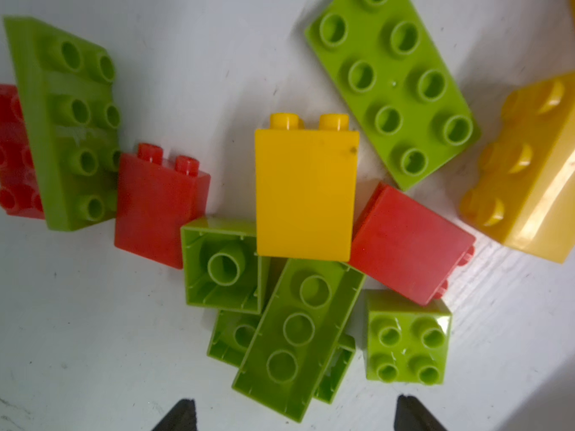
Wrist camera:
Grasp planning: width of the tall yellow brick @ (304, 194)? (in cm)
3.2
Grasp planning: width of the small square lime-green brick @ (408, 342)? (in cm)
3.1
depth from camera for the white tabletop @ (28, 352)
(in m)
0.172
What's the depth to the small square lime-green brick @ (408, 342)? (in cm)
11.6
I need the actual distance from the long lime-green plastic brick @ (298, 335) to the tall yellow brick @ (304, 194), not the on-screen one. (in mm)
58
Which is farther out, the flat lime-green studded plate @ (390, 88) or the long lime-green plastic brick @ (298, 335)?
long lime-green plastic brick
